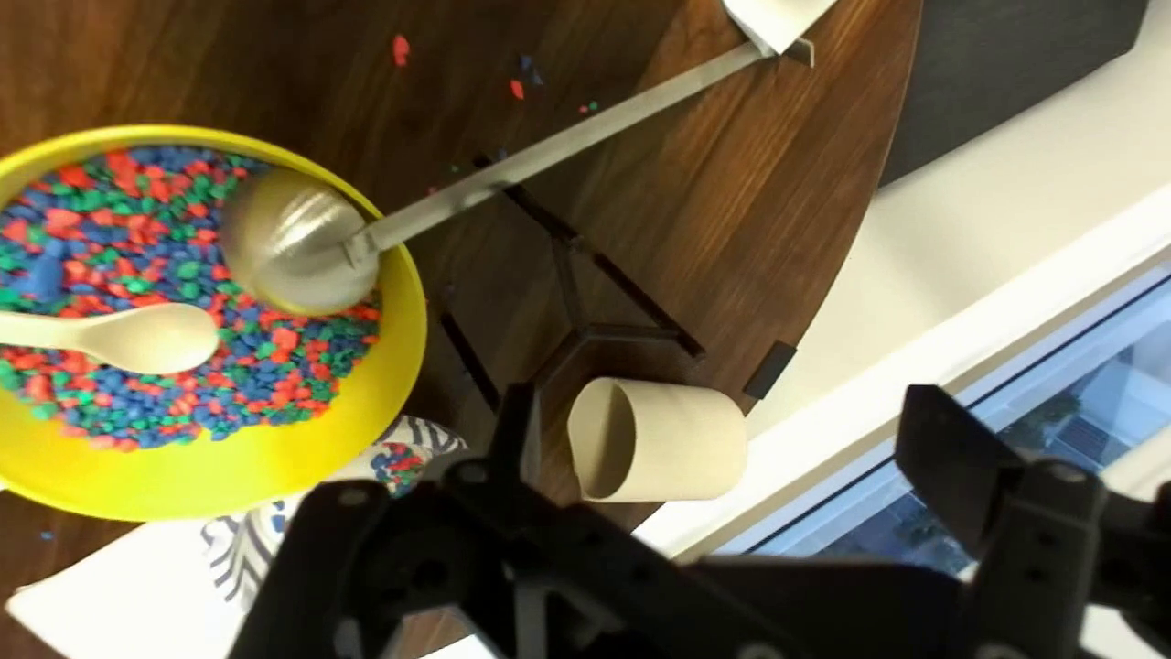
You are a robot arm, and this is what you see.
The span of the cup along its longest direction is 11.8 cm.
Measured across, the cup comes to 7.6 cm.
Of the yellow bowl and the cup, the camera is closer to the yellow bowl.
